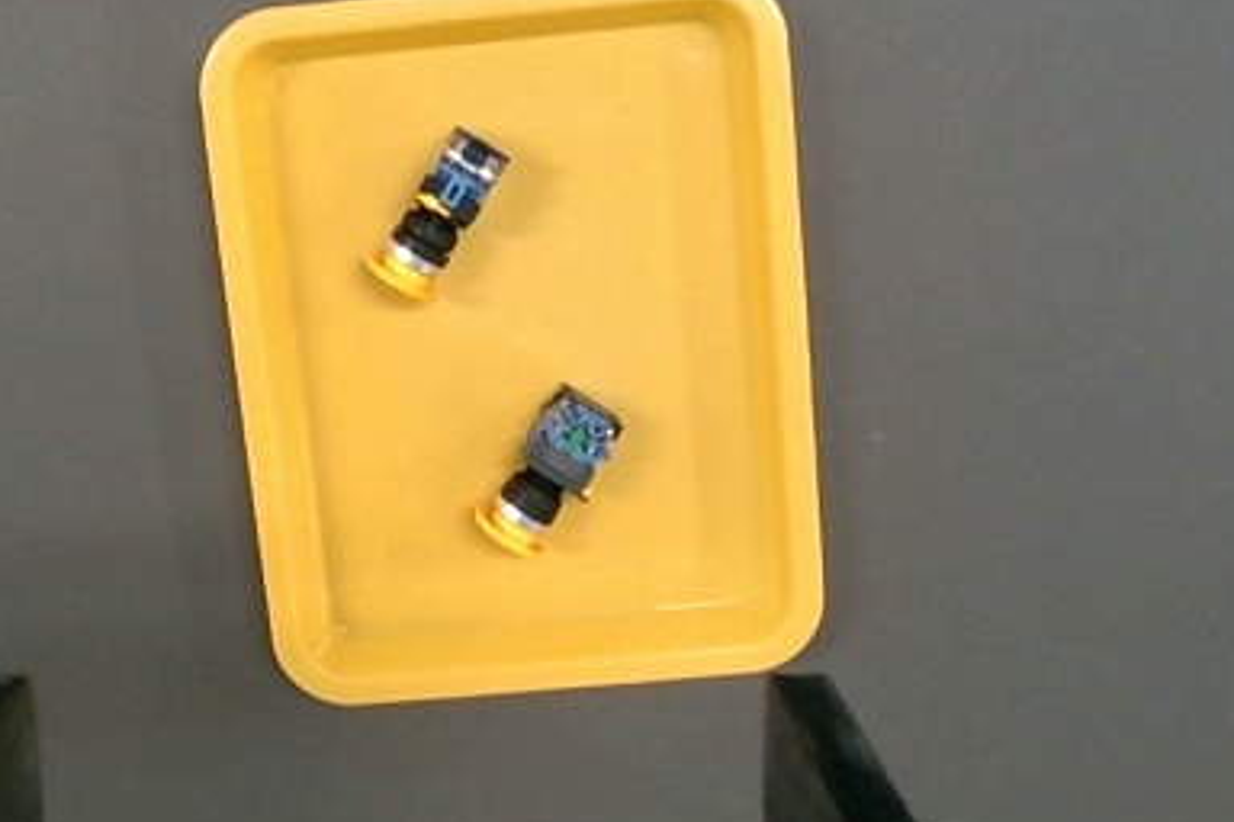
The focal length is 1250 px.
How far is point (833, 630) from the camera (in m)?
0.62
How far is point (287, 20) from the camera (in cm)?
56.3
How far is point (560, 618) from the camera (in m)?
0.63
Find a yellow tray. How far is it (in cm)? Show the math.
Location: (631, 274)
Edges: (236, 363), (806, 311)
Size in the image = √((806 - 236)² + (363 - 311)²) = 572 px
Physical size ≈ 26.8 cm
Depth = focal length · physical size / size in the image = 1250 · 26.8 / 572 = 58.6 cm
